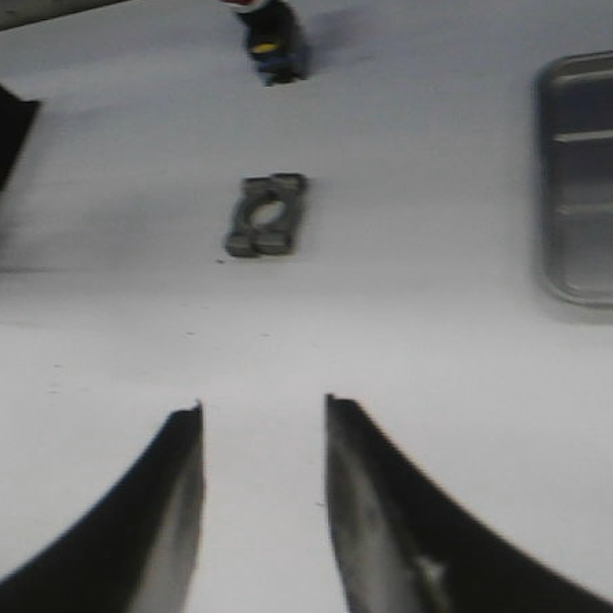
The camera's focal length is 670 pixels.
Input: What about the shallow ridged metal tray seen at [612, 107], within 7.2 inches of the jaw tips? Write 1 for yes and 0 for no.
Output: 0
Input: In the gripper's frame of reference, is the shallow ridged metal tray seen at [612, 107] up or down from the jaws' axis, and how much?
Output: up: 1.1 inches
